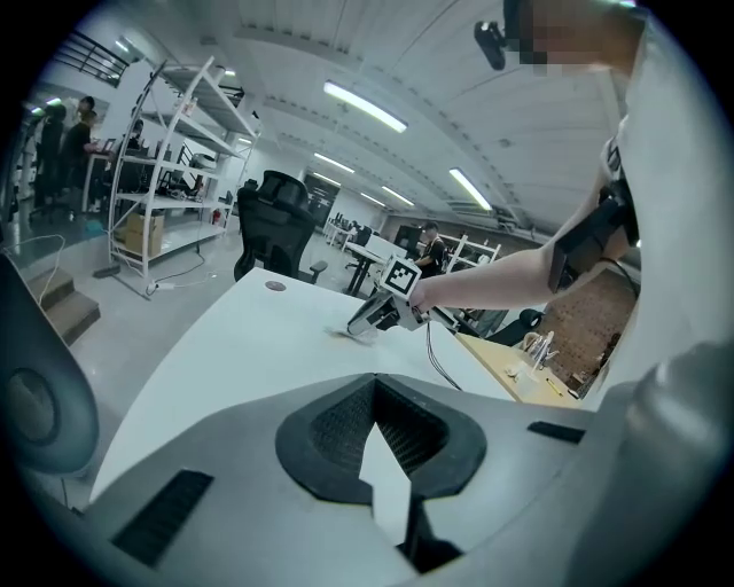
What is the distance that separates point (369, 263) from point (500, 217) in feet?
10.720

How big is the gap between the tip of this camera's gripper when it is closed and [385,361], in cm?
28.0

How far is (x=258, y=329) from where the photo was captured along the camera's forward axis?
0.283 meters

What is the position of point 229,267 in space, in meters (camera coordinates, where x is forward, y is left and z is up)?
(1.833, 1.786, 0.296)

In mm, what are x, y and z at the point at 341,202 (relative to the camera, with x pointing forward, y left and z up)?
(5029, 939, 2773)

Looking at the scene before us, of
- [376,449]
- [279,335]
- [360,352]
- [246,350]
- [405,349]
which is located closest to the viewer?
[376,449]

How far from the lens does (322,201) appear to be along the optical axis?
16.440ft

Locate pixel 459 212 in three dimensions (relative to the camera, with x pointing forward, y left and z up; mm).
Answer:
(4047, -2303, 2060)

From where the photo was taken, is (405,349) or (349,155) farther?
(349,155)

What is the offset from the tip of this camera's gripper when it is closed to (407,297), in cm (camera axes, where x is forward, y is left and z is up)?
(22.6, -6.3, 4.1)

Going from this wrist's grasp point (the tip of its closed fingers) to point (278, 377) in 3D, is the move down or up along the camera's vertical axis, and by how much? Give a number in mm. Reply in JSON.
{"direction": "down", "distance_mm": 73}

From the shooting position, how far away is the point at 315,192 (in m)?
4.863

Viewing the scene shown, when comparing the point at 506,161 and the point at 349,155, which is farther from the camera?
the point at 349,155

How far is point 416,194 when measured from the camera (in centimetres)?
477.1

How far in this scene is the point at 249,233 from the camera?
857 mm

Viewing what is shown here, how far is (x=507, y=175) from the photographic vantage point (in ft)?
6.870

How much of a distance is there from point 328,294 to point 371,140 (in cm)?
411.2

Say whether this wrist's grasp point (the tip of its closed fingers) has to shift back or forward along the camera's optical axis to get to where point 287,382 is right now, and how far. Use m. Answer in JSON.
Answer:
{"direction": "forward", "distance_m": 0.110}

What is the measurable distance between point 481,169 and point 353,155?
131.04 inches

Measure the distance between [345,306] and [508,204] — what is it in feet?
12.248

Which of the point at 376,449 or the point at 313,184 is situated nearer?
the point at 376,449

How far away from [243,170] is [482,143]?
3821 millimetres

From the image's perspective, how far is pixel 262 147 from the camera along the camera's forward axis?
12.432 feet

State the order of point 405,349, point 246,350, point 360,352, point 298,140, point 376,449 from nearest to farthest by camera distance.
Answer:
point 376,449 < point 246,350 < point 360,352 < point 405,349 < point 298,140

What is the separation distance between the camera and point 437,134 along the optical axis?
205.1cm

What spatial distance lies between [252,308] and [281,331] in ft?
0.286

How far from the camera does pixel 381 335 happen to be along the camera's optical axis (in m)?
0.466
